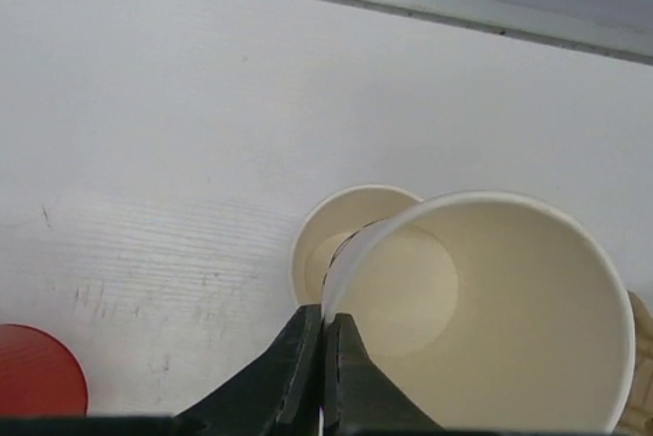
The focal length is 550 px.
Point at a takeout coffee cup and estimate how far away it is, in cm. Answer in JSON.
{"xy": [485, 302], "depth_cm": 20.1}
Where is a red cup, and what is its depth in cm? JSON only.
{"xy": [3, 370], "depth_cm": 28.8}
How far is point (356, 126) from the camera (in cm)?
41.0
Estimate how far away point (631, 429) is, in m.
0.359
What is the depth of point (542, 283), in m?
0.171
